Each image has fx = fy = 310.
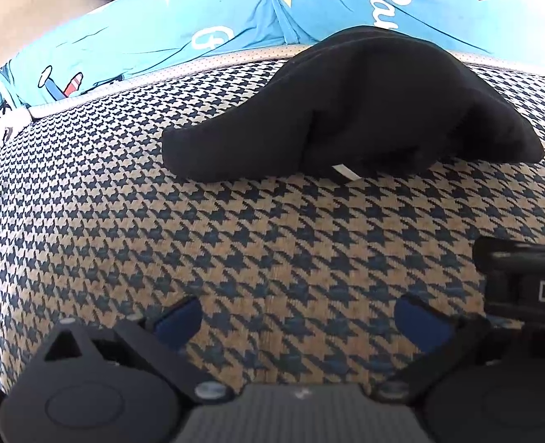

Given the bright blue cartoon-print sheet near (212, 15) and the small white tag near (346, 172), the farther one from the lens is the bright blue cartoon-print sheet.
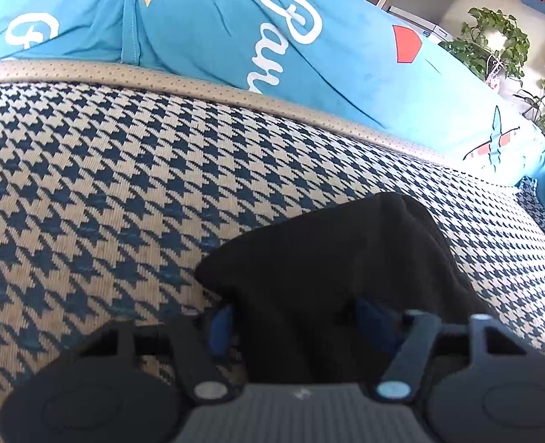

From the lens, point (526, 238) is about 40.1 centimeters away.
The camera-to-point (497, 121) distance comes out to 46.7 centimeters.
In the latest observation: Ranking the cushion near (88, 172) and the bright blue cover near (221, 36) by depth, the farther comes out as the bright blue cover.
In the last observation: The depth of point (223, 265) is 14.1 centimeters.
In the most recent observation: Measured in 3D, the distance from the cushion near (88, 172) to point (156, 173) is 4.8 centimeters.
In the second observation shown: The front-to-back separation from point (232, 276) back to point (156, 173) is 6.2 centimeters.
